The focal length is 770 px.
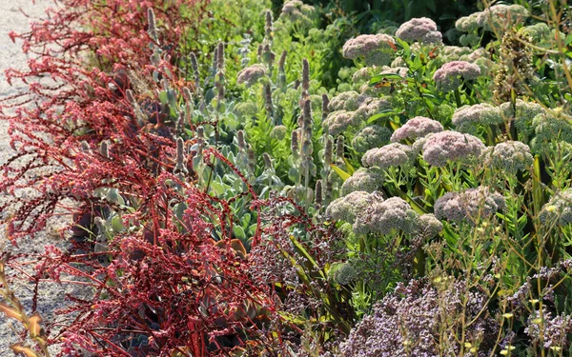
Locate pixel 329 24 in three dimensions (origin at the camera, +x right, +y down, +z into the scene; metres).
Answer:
(0.36, -1.30, 6.44)

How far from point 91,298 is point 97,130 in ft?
4.44

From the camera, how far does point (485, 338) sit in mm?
2654

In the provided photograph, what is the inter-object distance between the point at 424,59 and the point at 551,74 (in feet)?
2.95

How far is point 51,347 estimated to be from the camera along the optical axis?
3.59m

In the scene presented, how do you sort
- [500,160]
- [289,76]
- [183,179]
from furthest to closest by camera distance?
[289,76]
[183,179]
[500,160]

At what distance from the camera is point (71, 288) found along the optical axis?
3889mm

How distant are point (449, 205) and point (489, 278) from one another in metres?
0.35

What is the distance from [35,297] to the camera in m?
3.02

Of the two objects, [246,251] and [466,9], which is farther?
[466,9]

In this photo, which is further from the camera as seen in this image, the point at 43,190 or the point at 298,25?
the point at 298,25

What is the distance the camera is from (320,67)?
561 centimetres

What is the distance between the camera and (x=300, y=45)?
5.70m

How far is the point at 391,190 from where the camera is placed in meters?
3.54

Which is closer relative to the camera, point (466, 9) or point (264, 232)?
point (264, 232)

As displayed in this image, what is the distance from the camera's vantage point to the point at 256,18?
6547 millimetres

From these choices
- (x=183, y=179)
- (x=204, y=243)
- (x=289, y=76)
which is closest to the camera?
(x=204, y=243)

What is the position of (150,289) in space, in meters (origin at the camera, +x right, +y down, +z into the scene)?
(-0.52, 0.42, 2.92)

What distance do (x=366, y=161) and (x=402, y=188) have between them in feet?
3.05

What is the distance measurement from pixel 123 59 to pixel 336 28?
5.31ft

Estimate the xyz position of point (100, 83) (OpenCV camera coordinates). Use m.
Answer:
(-1.39, -0.72, 5.75)

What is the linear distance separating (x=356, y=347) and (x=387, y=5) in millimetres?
4029

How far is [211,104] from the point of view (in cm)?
480
